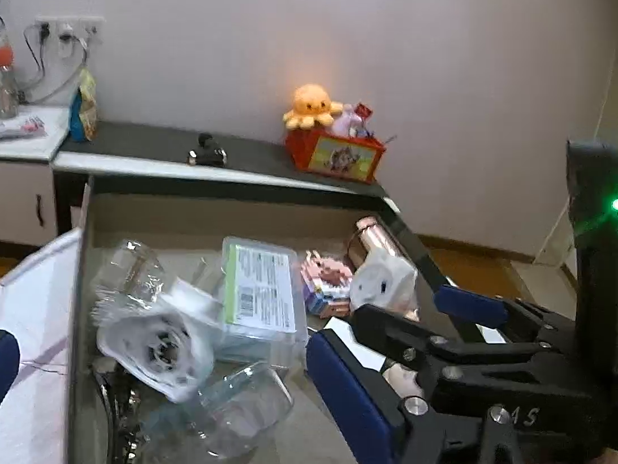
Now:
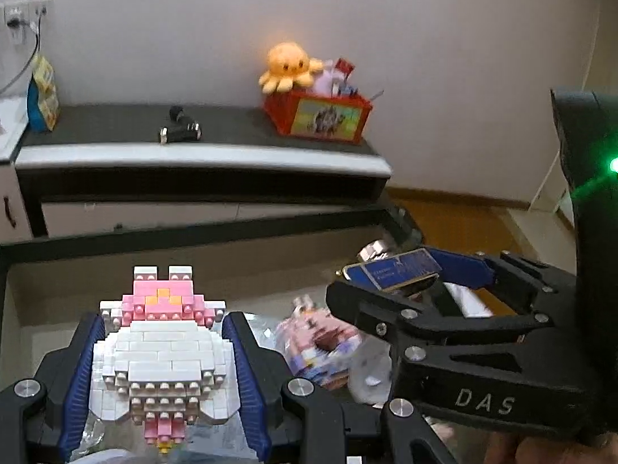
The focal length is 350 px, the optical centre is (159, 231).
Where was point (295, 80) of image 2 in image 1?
[317, 119]
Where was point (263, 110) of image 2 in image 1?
[285, 146]
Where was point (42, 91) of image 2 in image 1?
[85, 102]
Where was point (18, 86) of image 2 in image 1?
[60, 96]
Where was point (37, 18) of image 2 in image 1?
[87, 36]
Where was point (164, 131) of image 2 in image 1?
[193, 153]
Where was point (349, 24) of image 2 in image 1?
[370, 71]
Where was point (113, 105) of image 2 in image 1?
[147, 126]
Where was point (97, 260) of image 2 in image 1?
[164, 199]
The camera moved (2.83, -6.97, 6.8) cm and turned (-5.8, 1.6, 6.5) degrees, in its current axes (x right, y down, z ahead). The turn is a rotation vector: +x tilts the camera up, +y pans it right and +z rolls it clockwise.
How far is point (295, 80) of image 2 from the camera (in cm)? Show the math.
Same point in image 1: (317, 119)
Lens distortion: too large to triangulate
Estimated depth ≈ 93.4 cm
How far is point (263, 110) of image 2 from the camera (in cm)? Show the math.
Same point in image 1: (285, 146)
Lens distortion: too large to triangulate
Estimated depth ≈ 117.8 cm
